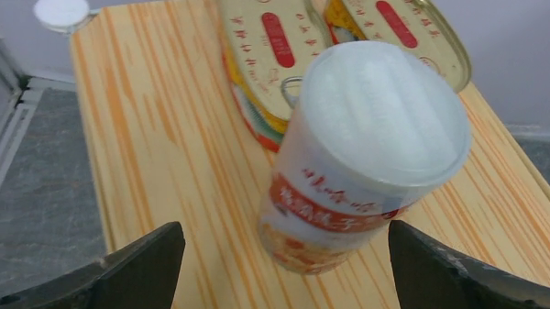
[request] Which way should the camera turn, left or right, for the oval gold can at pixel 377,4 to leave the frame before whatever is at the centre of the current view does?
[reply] left
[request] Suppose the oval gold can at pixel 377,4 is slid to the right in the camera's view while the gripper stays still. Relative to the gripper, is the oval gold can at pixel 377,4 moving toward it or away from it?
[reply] away from it
